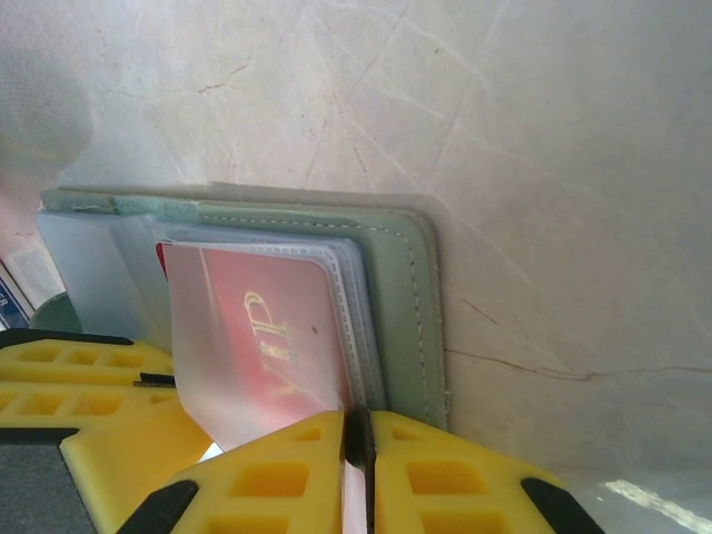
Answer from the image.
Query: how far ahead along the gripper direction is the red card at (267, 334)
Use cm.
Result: 1.0 centimeters
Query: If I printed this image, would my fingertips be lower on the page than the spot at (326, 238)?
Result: yes
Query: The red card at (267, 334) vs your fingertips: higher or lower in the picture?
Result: higher
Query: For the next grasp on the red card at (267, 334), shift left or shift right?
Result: left
